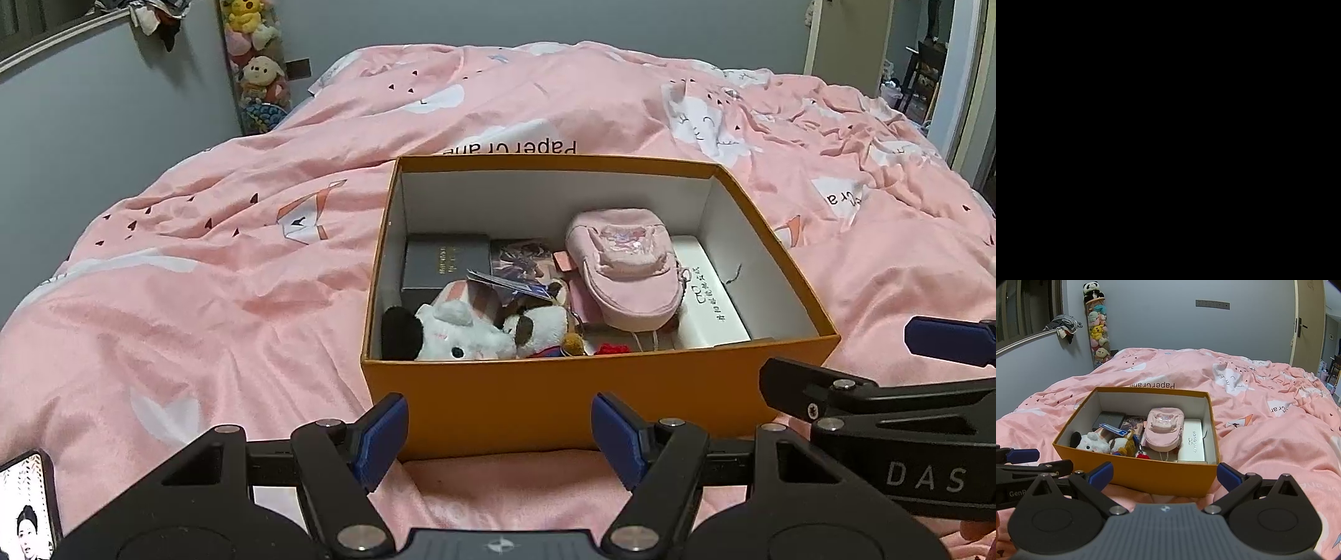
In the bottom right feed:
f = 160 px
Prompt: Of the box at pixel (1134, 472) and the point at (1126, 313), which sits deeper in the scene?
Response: The point at (1126, 313).

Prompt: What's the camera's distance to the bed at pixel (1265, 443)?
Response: Around 25.5 cm.

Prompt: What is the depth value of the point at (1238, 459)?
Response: Around 27.4 cm.

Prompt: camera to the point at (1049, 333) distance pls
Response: Around 111.9 cm.

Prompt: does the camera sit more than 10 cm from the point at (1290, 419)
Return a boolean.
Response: True

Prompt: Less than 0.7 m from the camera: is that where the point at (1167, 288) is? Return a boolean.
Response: False

